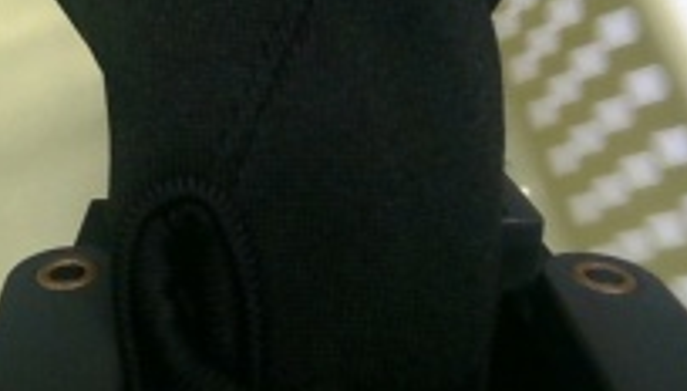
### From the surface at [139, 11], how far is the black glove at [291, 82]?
1.9cm

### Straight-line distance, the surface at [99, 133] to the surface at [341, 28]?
16.7cm

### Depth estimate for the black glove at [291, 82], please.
7.4cm

